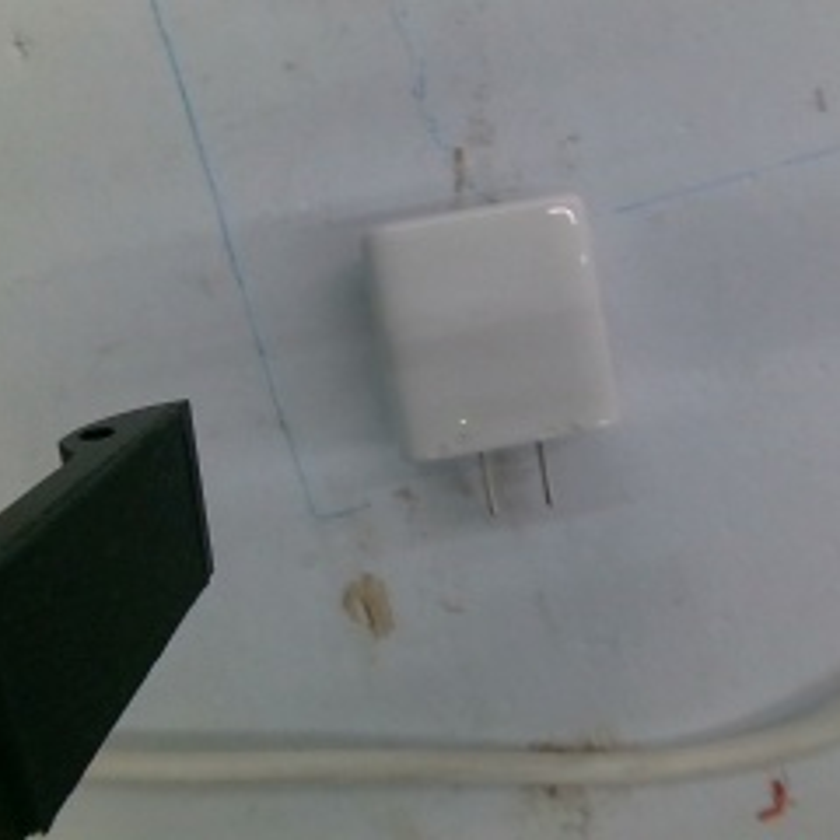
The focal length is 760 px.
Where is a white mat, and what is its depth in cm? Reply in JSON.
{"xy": [803, 159], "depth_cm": 17.9}
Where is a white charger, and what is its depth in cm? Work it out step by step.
Pixel: (491, 327)
Edge pixels: (469, 209), (514, 446)
Apparent span = √((514 - 469)² + (446 - 209)²) = 241 px
True span ≈ 4.8 cm
Depth = focal length · true span / apparent span = 760 · 4.8 / 241 = 15.1 cm
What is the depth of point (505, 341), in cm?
15.3
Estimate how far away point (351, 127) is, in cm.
17.6
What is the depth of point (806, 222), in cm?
18.0
